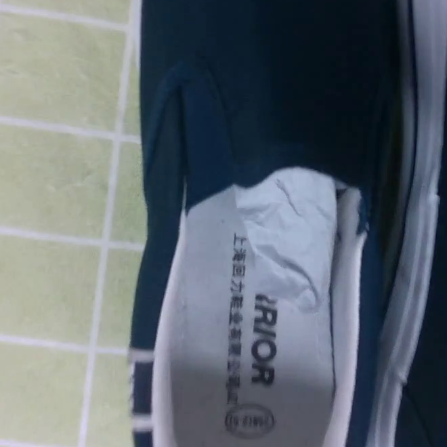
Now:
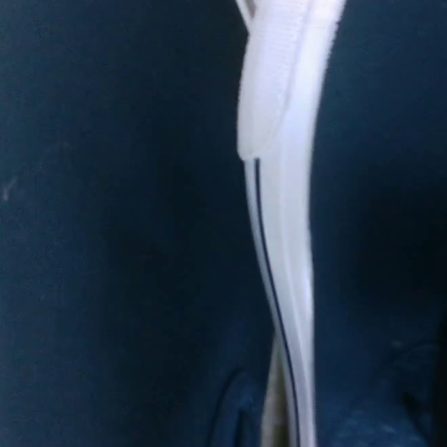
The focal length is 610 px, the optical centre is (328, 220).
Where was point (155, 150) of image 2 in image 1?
out of view
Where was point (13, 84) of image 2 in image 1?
out of view
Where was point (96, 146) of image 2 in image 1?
out of view
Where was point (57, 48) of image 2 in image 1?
out of view
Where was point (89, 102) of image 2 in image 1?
out of view
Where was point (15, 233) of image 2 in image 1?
out of view
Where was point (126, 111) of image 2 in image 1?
out of view
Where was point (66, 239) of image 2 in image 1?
out of view
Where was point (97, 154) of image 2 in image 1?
out of view
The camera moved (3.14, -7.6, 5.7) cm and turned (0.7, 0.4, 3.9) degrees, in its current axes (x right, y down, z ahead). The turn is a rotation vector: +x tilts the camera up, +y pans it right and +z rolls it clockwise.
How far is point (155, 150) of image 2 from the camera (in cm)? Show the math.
Same point in image 1: out of view, so can't triangulate
Depth by eye ≈ 13.0 cm
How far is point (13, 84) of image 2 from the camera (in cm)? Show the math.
Same point in image 1: out of view, so can't triangulate
Depth by eye ≈ 12.7 cm
